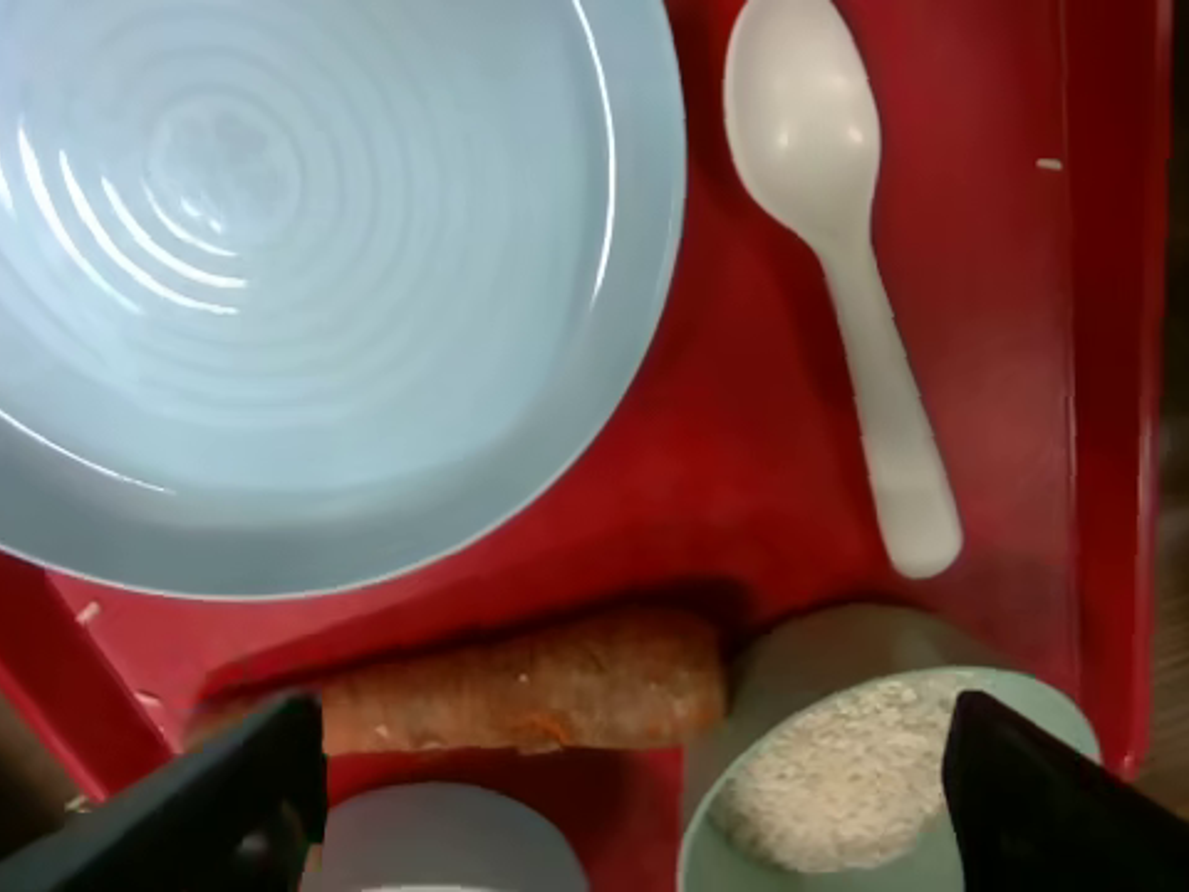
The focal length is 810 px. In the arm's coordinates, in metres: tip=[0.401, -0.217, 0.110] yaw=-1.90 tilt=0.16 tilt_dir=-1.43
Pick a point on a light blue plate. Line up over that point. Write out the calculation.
Light blue plate: at (241, 273)
Going straight down, the gripper lands at: (581, 444)
Gap right in the picture ≈ -0.072 m
Gap up in the picture ≈ 0.036 m
Picture right, in the arm's axes = (cos(yaw), sin(yaw)) = (cos(-1.90), sin(-1.90)) = (-0.323, -0.946)
Picture up, in the arm's axes = (-sin(yaw), cos(yaw)) = (0.946, -0.323)
Move = gap right × picture right + gap up × picture up = -0.072 × (-0.323, -0.946) + 0.036 × (0.946, -0.323) = (0.057, 0.056) m
Goal = tip + move = (0.401, -0.217) + (0.057, 0.056) = (0.458, -0.161) m
Length of the move = √(0.057² + 0.056²) = 0.080 m
Already lined up (within 0.02 m)? 0.080 ≥ 0.02, so no
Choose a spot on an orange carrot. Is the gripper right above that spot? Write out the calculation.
Orange carrot: at (528, 690)
Going straight down, the gripper lands at: (581, 444)
Gap right in the picture ≈ -0.014 m
Gap up in the picture ≈ -0.065 m
Picture right, in the arm's axes = (cos(yaw), sin(yaw)) = (cos(-1.90), sin(-1.90)) = (-0.323, -0.946)
Picture up, in the arm's axes = (-sin(yaw), cos(yaw)) = (0.946, -0.323)
Move = gap right × picture right + gap up × picture up = -0.014 × (-0.323, -0.946) + (-0.065) × (0.946, -0.323) = (-0.057, 0.034) m
Goal = tip + move = (0.401, -0.217) + (-0.057, 0.034) = (0.344, -0.183) m
Length of the move = √((-0.057)² + 0.034²) = 0.066 m
Lined up (within 0.02 m)? 0.066 ≥ 0.02, so no
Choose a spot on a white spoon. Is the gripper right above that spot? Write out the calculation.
White spoon: at (853, 283)
Going straight down, the gripper lands at: (581, 444)
Gap right in the picture ≈ 0.066 m
Gap up in the picture ≈ 0.033 m
Picture right, in the arm's axes = (cos(yaw), sin(yaw)) = (cos(-1.90), sin(-1.90)) = (-0.323, -0.946)
Picture up, in the arm's axes = (-sin(yaw), cos(yaw)) = (0.946, -0.323)
Move = gap right × picture right + gap up × picture up = 0.066 × (-0.323, -0.946) + 0.033 × (0.946, -0.323) = (0.010, -0.073) m
Goal = tip + move = (0.401, -0.217) + (0.010, -0.073) = (0.411, -0.290) m
Length of the move = √(0.010² + (-0.073)²) = 0.074 m
Lined up (within 0.02 m)? 0.074 ≥ 0.02, so no
